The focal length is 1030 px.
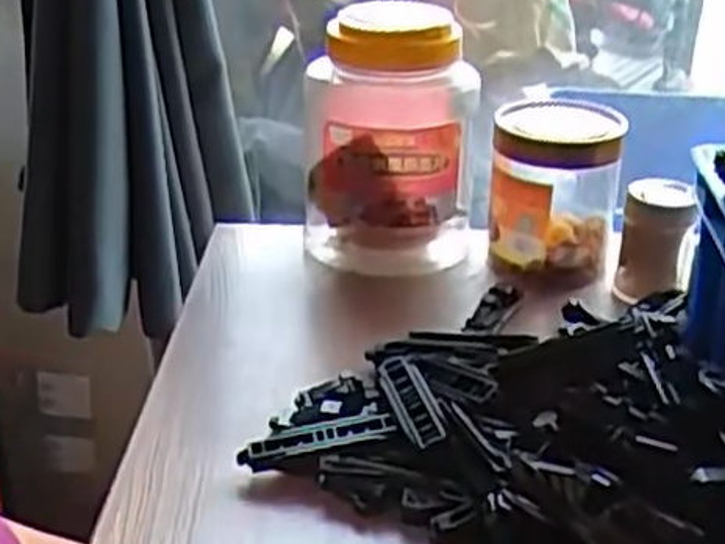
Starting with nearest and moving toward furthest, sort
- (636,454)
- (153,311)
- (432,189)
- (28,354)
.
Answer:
(636,454)
(432,189)
(153,311)
(28,354)

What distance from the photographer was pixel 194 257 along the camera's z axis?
822mm

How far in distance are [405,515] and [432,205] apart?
0.270 metres

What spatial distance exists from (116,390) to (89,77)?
25.15 inches

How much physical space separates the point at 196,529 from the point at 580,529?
180 millimetres

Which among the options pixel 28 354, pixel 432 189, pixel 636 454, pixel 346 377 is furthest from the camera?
pixel 28 354

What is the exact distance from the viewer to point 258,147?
119.0cm

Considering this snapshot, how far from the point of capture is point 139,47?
26.49 inches

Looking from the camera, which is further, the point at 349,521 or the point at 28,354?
the point at 28,354

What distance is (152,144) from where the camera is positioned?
738mm

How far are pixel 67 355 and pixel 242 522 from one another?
856 mm

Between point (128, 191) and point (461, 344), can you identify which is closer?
point (461, 344)

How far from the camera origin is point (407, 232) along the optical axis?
69.8 cm

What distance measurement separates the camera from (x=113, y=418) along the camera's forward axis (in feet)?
4.384

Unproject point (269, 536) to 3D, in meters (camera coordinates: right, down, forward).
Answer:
(-0.043, 0.123, 0.474)

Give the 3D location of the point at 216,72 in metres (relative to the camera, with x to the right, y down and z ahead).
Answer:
(-0.104, -0.141, 0.737)

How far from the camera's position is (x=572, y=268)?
681 mm

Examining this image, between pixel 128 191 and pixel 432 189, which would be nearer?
pixel 432 189

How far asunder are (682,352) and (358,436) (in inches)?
6.27

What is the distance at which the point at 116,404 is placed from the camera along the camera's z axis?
1.311 meters

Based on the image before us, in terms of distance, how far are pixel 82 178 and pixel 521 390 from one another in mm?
474

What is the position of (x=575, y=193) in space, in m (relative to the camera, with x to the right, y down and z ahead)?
(0.150, -0.055, 0.721)

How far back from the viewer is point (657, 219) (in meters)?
0.657
